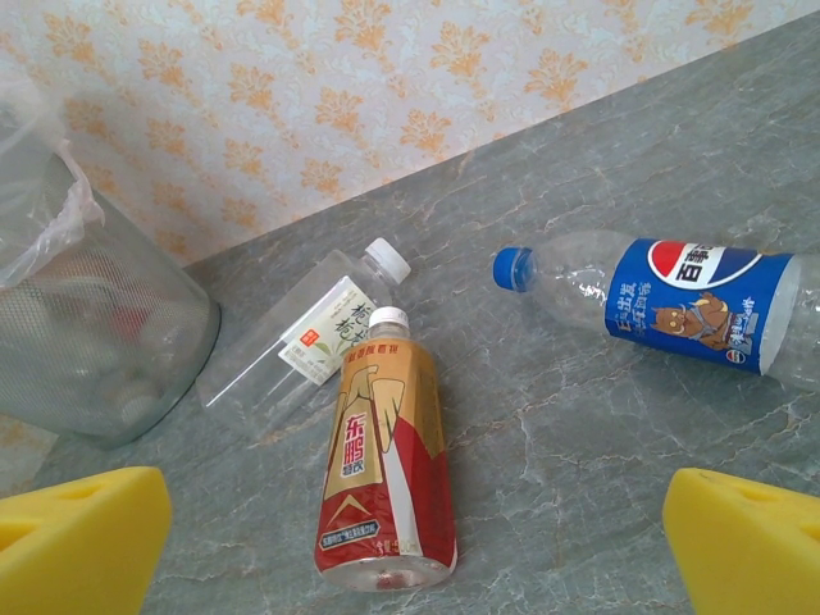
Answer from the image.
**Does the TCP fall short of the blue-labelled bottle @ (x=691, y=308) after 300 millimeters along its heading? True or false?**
False.

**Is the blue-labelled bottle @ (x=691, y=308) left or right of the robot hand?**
right

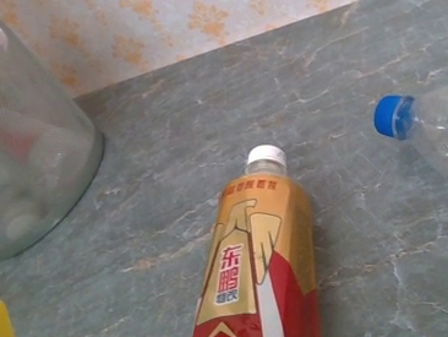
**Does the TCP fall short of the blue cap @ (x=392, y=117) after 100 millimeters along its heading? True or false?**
True.

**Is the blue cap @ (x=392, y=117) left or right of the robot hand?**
right

